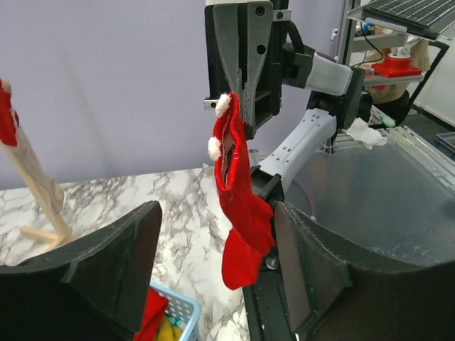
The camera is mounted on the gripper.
| the red patterned sock at (234, 170) forward offset from fingertips along the tool axis | 2cm |
| the red patterned sock at (234, 170) sideways correction | 1cm to the right |
